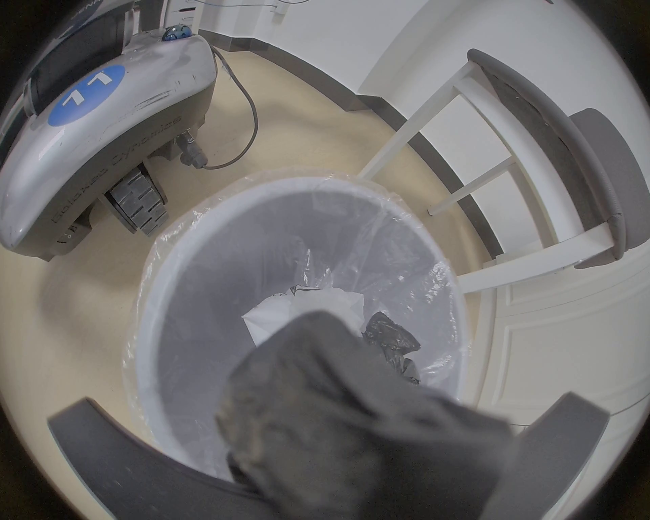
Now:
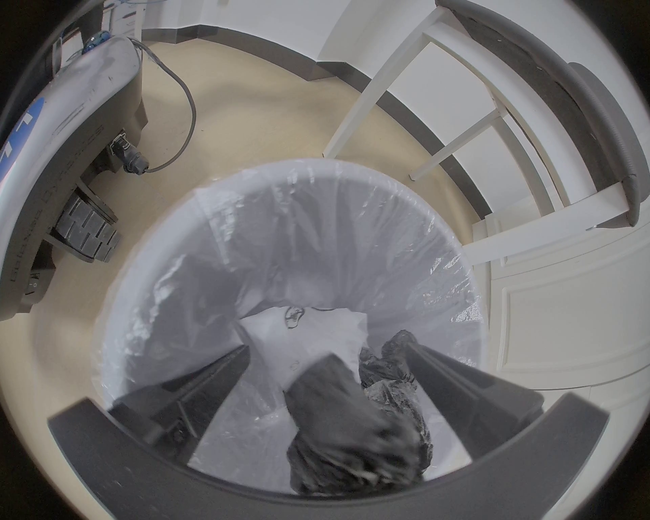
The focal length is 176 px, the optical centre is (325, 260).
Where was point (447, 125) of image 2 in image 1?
[468, 167]
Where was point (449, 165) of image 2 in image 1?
[466, 204]
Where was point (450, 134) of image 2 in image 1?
[470, 175]
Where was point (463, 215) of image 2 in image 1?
[475, 252]
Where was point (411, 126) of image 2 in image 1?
[435, 164]
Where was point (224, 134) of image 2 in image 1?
[270, 148]
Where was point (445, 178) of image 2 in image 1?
[461, 216]
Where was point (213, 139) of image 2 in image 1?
[261, 151]
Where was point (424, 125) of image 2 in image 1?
[447, 164]
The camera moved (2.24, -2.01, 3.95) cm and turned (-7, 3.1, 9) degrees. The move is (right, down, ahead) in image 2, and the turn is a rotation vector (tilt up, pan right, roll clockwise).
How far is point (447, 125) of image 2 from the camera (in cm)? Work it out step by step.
Same point in image 1: (468, 167)
Lens distortion: too large to triangulate
Estimated depth ~ 61.8 cm
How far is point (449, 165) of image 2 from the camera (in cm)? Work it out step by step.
Same point in image 1: (466, 204)
Lens distortion: too large to triangulate
Estimated depth ~ 76.0 cm
